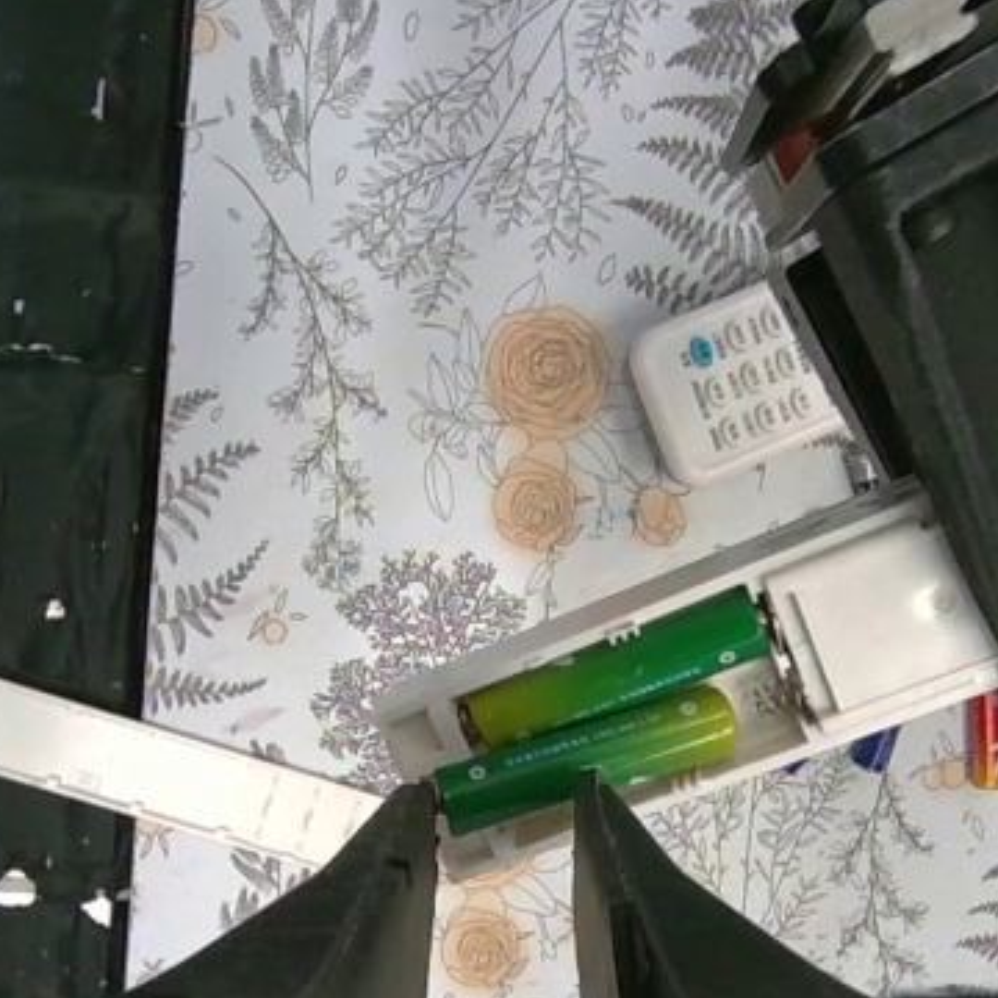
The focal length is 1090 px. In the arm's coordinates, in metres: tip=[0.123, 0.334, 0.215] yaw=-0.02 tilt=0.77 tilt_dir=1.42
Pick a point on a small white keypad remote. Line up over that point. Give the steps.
Small white keypad remote: pixel (730, 395)
Spot straight below the gripper: (502, 799)
Offset right in the picture ~ 0.085 m
Offset up in the picture ~ 0.078 m
Picture right, in the arm's axes = (cos(yaw), sin(yaw)) = (cos(-0.02), sin(-0.02)) = (1.000, -0.020)
Picture up, in the arm's axes = (-sin(yaw), cos(yaw)) = (0.020, 1.000)
Move = offset right * picture right + offset up * picture up = 0.085 * (1.000, -0.020) + 0.078 * (0.020, 1.000) = (0.087, 0.076) m
Target = tip + move = (0.123, 0.334) + (0.087, 0.076) = (0.210, 0.410) m
Distance to move = sqrt(0.087**2 + 0.076**2) = 0.116 m
Already lined up (within 0.02 m)? 0.116 >= 0.02, so no
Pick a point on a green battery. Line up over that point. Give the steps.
Green battery: pixel (713, 636)
Spot straight below the gripper: (502, 799)
Offset right in the picture ~ 0.028 m
Offset up in the picture ~ 0.023 m
Picture right, in the arm's axes = (cos(yaw), sin(yaw)) = (cos(-0.02), sin(-0.02)) = (1.000, -0.020)
Picture up, in the arm's axes = (-sin(yaw), cos(yaw)) = (0.020, 1.000)
Move = offset right * picture right + offset up * picture up = 0.028 * (1.000, -0.020) + 0.023 * (0.020, 1.000) = (0.028, 0.022) m
Target = tip + move = (0.123, 0.334) + (0.028, 0.022) = (0.151, 0.356) m
Distance to move = sqrt(0.028**2 + 0.022**2) = 0.036 m
Already lined up (within 0.02 m)? 0.036 >= 0.02, so no
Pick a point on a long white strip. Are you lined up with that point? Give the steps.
Long white strip: pixel (153, 774)
Spot straight below the gripper: (502, 799)
Offset right in the picture ~ -0.088 m
Offset up in the picture ~ -0.038 m, after correcting for the viewing angle (in raw pixels, the point is above the landing spot)
Picture right, in the arm's axes = (cos(yaw), sin(yaw)) = (cos(-0.02), sin(-0.02)) = (1.000, -0.020)
Picture up, in the arm's axes = (-sin(yaw), cos(yaw)) = (0.020, 1.000)
Move = offset right * picture right + offset up * picture up = -0.088 * (1.000, -0.020) + (-0.038) * (0.020, 1.000) = (-0.089, -0.036) m
Target = tip + move = (0.123, 0.334) + (-0.089, -0.036) = (0.034, 0.298) m
Distance to move = sqrt((-0.089)**2 + (-0.036)**2) = 0.096 m
Lined up (within 0.02 m)? 0.096 >= 0.02, so no
